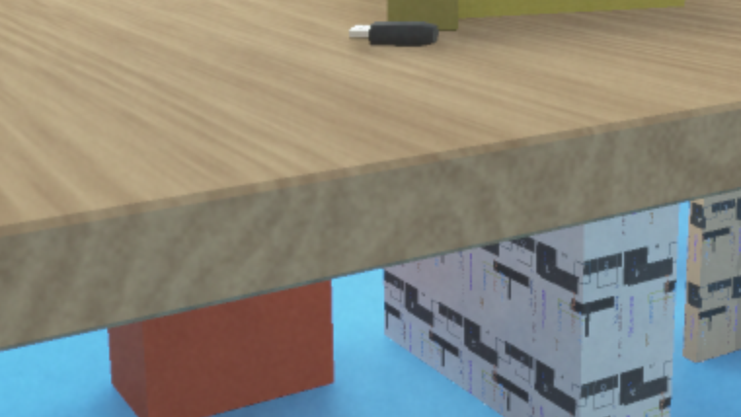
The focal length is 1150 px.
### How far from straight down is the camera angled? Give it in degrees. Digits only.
72

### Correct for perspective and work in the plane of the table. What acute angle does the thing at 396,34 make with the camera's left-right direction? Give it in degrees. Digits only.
13

